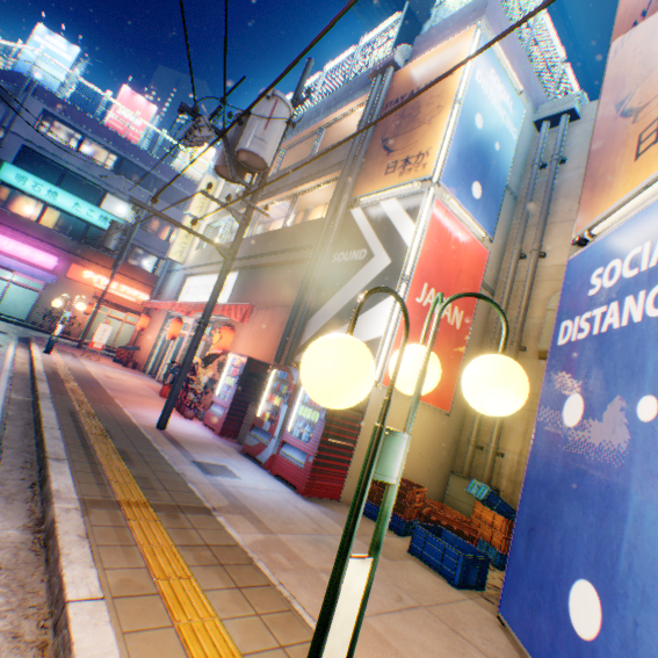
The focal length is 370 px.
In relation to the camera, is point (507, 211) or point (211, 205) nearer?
point (507, 211)

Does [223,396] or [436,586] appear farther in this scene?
[223,396]

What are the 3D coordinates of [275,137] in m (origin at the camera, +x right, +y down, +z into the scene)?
(-1.19, -4.32, 8.19)

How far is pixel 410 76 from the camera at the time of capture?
33.0 ft

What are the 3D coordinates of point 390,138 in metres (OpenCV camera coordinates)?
(1.64, -5.08, 9.66)

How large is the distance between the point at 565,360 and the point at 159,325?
1910 centimetres

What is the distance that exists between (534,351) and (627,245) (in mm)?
5633

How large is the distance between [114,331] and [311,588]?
34477mm

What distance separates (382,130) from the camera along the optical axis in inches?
397

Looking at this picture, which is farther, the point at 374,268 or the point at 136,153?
the point at 136,153

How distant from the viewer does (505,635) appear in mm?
3969

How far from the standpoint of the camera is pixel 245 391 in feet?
31.4

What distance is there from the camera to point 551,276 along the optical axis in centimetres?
910

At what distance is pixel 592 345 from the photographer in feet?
12.5

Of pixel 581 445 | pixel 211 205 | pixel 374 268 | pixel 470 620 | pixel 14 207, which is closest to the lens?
pixel 581 445

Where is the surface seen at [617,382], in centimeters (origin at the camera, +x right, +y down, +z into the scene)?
(255, 46, 327)

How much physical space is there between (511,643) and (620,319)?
3390mm

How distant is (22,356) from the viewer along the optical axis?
12601 mm

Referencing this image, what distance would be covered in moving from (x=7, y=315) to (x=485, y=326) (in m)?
30.9

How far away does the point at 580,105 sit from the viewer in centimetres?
1009

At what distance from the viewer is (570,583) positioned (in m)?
3.18

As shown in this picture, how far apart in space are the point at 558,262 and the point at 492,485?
18.3ft

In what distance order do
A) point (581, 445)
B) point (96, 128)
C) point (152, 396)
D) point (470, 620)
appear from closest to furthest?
point (581, 445)
point (470, 620)
point (152, 396)
point (96, 128)
